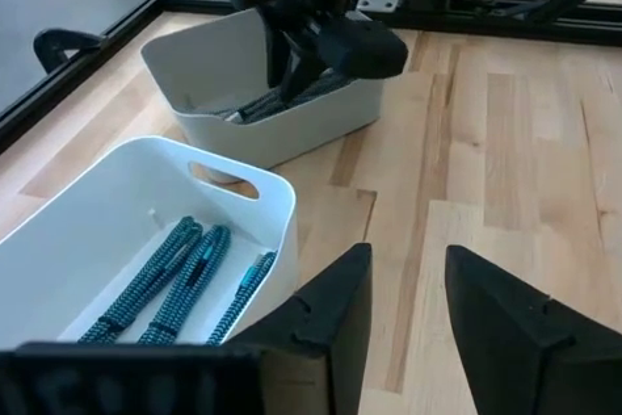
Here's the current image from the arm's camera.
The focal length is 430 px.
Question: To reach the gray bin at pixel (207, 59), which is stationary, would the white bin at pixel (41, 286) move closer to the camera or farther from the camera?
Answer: farther

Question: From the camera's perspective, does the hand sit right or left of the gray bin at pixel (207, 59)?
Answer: right

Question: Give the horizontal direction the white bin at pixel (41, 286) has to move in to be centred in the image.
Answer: right

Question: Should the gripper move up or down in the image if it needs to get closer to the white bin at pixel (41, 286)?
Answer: down

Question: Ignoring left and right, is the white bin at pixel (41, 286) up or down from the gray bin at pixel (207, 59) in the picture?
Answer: down

